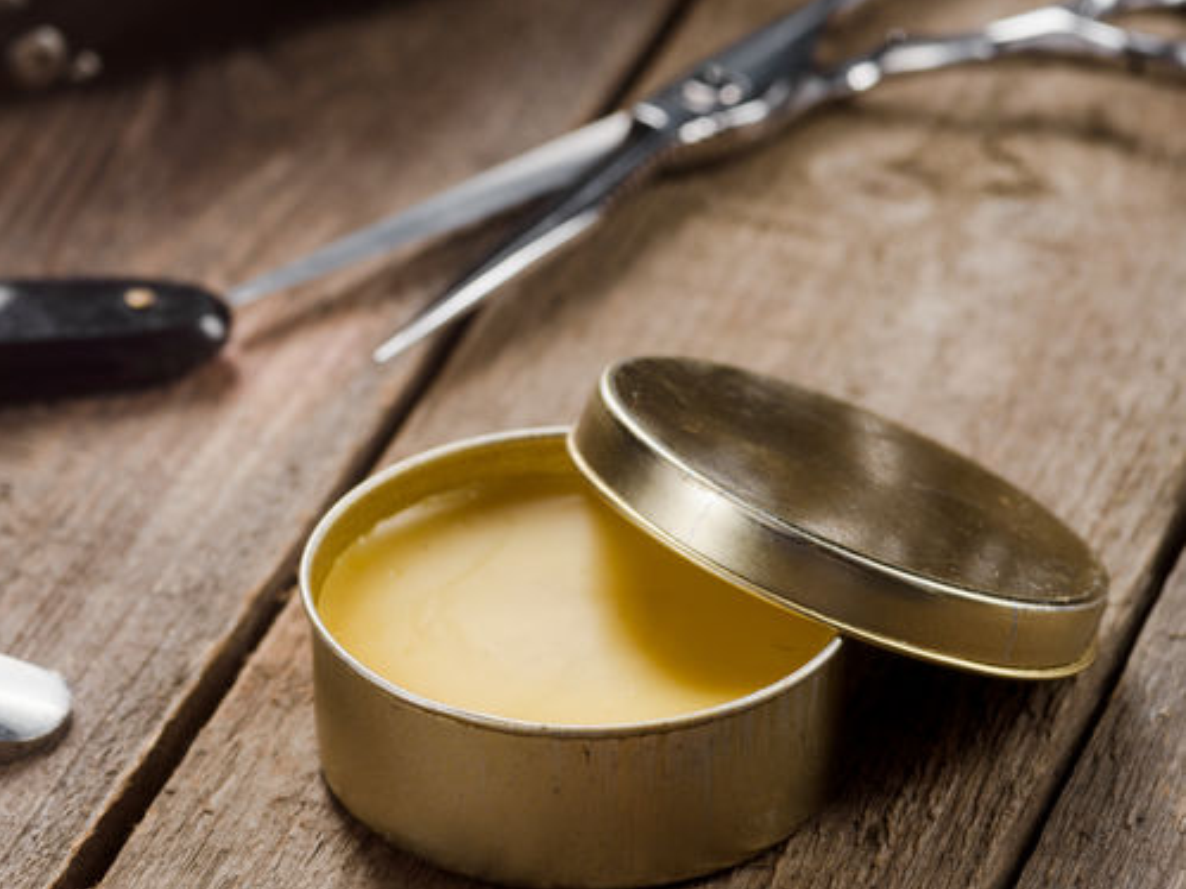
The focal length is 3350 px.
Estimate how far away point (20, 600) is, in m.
0.43
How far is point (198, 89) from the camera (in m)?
0.52
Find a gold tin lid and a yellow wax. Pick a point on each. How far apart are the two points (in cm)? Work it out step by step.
Gold tin lid: at (842, 514), depth ≈ 38.5 cm
Yellow wax: at (550, 612), depth ≈ 39.4 cm
Difference across the image ≈ 3.5 cm
Depth difference = 39.4 − 38.5 = 0.9 cm
Straight-line distance = √(difference across the image² + depth difference²) = √(3.5² + 0.9²) = 3.6 cm
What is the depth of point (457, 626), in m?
0.39
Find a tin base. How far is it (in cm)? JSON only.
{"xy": [557, 768], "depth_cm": 36.6}
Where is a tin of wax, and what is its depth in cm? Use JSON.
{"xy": [657, 621], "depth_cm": 39.0}
